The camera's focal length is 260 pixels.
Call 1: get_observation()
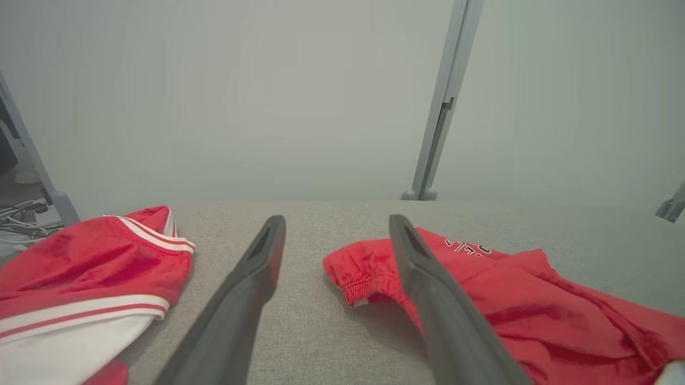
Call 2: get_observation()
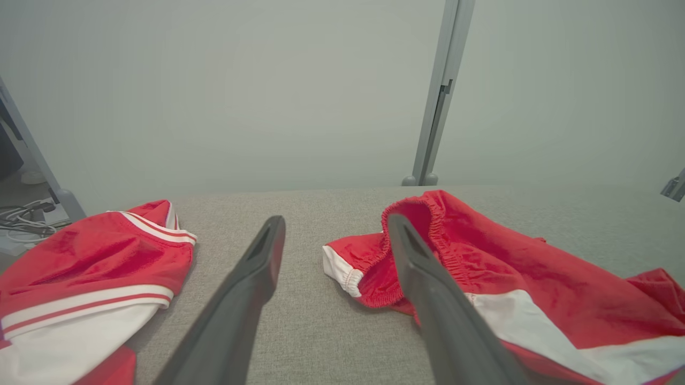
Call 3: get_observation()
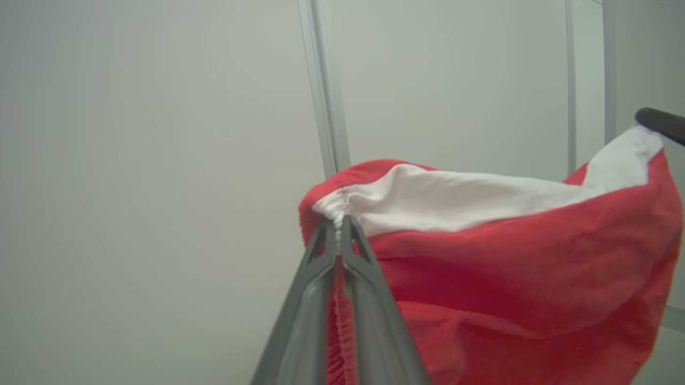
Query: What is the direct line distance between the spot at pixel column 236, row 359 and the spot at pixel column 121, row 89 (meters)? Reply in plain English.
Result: The actual distance between the spot at pixel column 236, row 359 and the spot at pixel column 121, row 89 is close to 0.540 metres.
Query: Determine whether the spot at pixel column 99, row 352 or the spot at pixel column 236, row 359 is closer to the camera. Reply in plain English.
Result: Between the spot at pixel column 99, row 352 and the spot at pixel column 236, row 359, the one more in the foreground is the spot at pixel column 99, row 352.
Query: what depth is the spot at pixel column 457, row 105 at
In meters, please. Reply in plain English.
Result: The spot at pixel column 457, row 105 sits 0.747 metres from the camera.
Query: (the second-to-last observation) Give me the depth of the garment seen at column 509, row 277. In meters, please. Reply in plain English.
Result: From the lens, the garment seen at column 509, row 277 is about 0.195 metres away.
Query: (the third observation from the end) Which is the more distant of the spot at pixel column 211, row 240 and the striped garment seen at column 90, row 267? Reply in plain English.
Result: Of the spot at pixel column 211, row 240 and the striped garment seen at column 90, row 267, the one sitting further away is the spot at pixel column 211, row 240.
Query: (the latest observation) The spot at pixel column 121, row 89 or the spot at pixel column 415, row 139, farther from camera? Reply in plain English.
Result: Comparing the spot at pixel column 121, row 89 with the spot at pixel column 415, row 139, the object at greater depth is the spot at pixel column 415, row 139.
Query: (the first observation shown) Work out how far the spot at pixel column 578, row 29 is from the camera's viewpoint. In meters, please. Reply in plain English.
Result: Measured from the camera, the spot at pixel column 578, row 29 is 0.596 metres away.
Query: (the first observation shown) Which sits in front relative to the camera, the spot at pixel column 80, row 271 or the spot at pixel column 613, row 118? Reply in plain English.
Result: Between the spot at pixel column 613, row 118 and the spot at pixel column 80, row 271, the nearer to the camera turns out to be the spot at pixel column 80, row 271.
